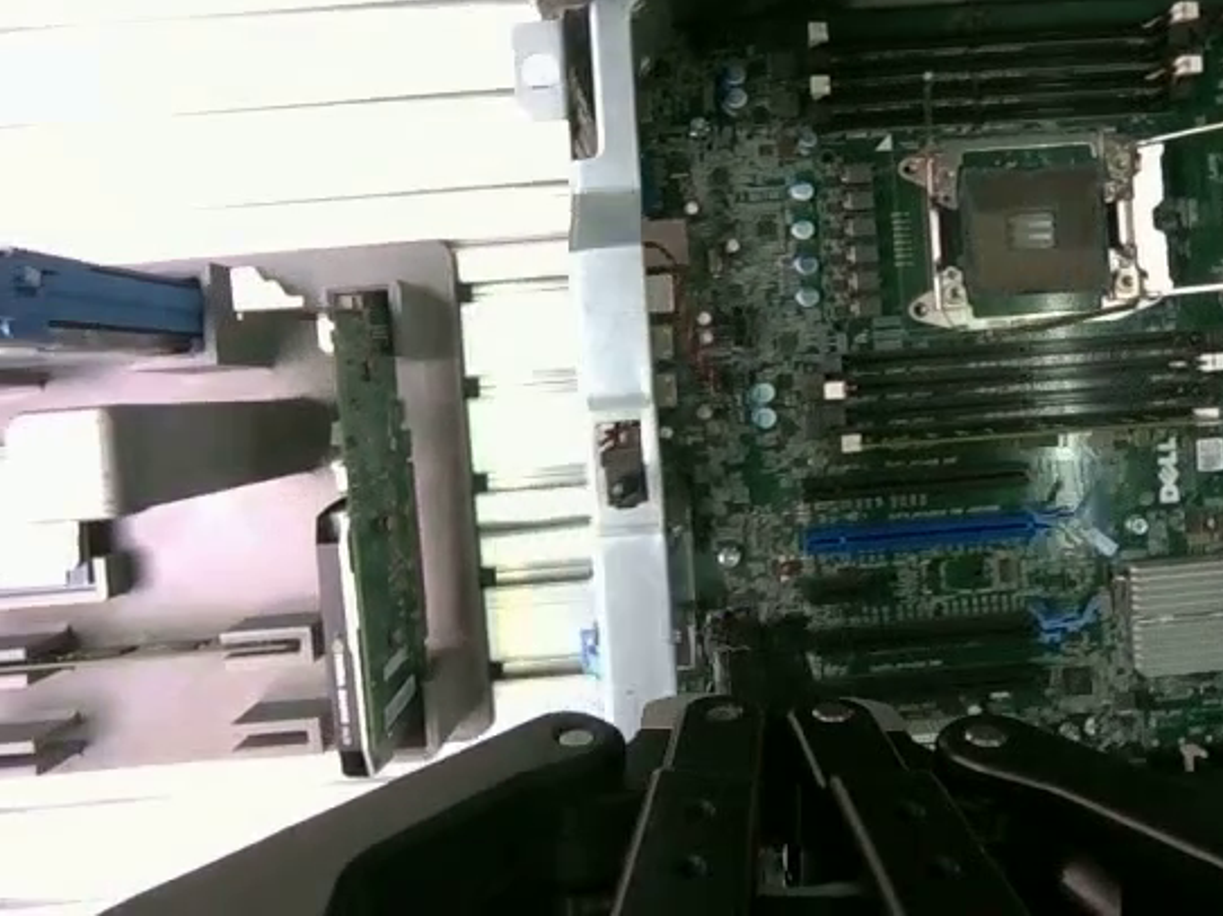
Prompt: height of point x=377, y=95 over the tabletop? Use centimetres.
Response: approx. 0.0 cm

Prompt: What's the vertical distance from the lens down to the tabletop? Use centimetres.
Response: approx. 36.8 cm

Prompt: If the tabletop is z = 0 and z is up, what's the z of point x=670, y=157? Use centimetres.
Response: approx. 1.8 cm

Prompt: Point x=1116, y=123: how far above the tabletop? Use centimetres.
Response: approx. 1.7 cm

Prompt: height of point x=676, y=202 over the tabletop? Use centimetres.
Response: approx. 1.8 cm

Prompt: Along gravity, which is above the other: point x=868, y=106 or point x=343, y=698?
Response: point x=343, y=698

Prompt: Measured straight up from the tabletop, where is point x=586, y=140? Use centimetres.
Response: approx. 15.1 cm

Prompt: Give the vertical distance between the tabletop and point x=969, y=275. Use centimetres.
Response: approx. 2.0 cm

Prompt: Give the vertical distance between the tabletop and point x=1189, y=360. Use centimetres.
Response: approx. 1.9 cm

